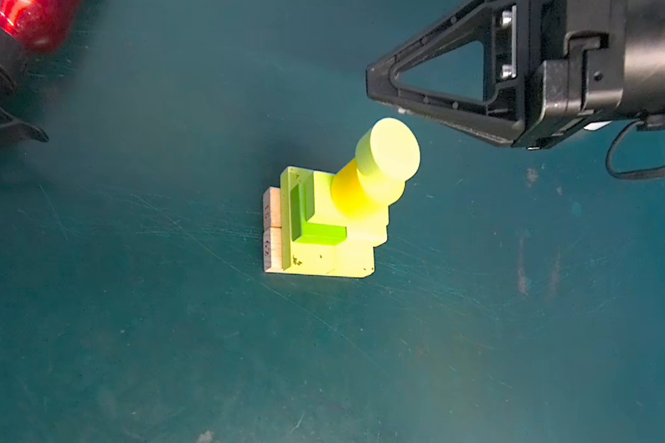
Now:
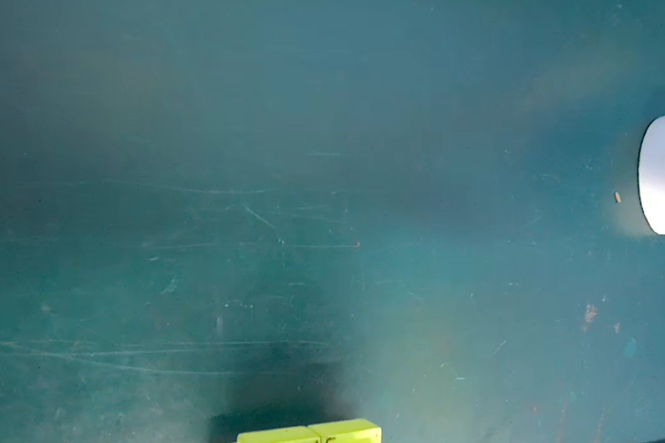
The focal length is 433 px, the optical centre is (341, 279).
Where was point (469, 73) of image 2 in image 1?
[409, 6]
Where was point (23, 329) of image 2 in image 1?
[162, 108]
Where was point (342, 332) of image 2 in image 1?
[340, 147]
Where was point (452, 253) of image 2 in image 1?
hidden
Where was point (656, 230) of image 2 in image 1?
hidden
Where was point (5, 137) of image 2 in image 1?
[151, 14]
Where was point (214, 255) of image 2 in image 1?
[258, 88]
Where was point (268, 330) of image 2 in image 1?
[293, 136]
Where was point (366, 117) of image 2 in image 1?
[343, 24]
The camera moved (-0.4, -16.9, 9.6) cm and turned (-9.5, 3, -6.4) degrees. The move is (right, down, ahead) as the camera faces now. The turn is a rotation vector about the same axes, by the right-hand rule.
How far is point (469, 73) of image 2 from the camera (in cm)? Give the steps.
Match in image 1: (409, 6)
Lens distortion: small, but non-square pixels can throw off triangulation
Depth: about 24.8 cm
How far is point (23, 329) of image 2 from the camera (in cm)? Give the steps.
Match in image 1: (162, 108)
Lens distortion: small, but non-square pixels can throw off triangulation
Depth: about 14.4 cm
